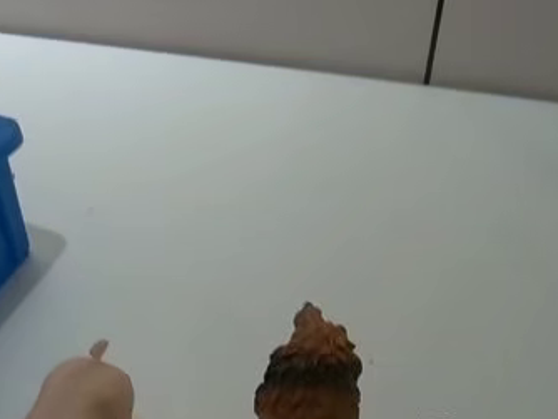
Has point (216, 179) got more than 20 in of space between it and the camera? No.
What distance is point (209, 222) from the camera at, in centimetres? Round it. 37 cm.
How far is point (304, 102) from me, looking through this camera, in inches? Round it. 19 in.
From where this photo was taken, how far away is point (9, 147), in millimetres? 297 mm.
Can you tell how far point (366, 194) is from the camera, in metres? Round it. 0.40 m.
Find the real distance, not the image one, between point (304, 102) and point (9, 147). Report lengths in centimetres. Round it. 24 cm.
